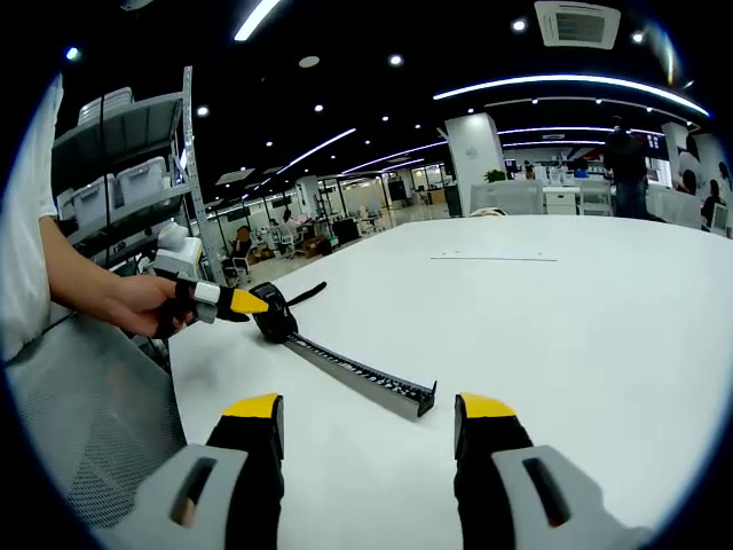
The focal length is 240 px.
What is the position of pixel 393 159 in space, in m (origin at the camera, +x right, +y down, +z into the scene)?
(0.546, -2.923, 5.195)

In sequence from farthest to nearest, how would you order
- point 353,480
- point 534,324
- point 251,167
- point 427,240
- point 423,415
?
1. point 251,167
2. point 427,240
3. point 534,324
4. point 423,415
5. point 353,480

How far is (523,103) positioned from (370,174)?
4.010m

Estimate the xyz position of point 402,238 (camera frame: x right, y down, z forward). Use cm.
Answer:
(11.6, -16.2, 86.2)

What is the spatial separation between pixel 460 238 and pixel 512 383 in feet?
1.853

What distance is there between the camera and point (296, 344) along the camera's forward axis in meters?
0.315

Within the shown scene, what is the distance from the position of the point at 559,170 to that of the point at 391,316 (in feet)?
17.222

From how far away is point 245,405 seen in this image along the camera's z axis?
8.7 centimetres

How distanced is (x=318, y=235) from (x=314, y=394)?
516.9 centimetres

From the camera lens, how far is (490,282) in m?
0.364

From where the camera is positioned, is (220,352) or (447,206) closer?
(220,352)

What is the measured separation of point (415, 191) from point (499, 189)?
4639mm

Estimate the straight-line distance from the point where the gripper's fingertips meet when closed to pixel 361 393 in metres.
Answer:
0.099

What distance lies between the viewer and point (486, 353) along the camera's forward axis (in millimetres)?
219

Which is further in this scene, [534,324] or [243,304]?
[243,304]

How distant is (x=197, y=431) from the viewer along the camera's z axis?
7.02 inches

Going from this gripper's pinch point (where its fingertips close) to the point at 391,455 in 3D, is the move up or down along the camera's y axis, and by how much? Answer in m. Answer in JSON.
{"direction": "down", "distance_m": 0.062}

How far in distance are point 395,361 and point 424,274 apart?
0.843 feet

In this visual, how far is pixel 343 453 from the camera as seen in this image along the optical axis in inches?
5.97

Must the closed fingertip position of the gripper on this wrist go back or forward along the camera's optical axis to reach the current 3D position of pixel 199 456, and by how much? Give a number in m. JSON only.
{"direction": "back", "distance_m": 0.078}

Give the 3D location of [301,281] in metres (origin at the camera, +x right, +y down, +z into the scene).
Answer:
(-0.183, -0.007, 0.635)

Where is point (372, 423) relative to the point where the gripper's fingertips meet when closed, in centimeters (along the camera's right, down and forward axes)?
(-0.2, 5.2, 5.1)

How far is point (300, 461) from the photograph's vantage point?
0.148 metres

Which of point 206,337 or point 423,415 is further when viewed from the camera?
point 206,337

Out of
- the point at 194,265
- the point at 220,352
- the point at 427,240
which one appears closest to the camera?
the point at 194,265

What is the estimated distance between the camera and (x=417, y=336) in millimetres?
281

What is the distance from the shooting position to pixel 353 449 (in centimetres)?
15.4
